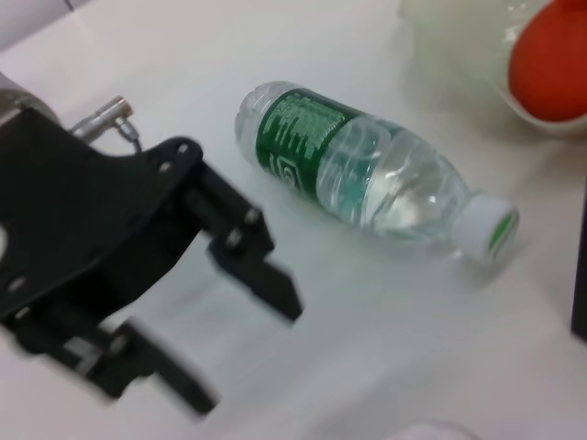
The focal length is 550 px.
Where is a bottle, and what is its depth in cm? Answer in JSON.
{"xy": [371, 173], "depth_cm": 28.2}
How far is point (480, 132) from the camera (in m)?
0.344
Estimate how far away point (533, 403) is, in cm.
24.1
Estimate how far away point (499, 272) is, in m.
0.283
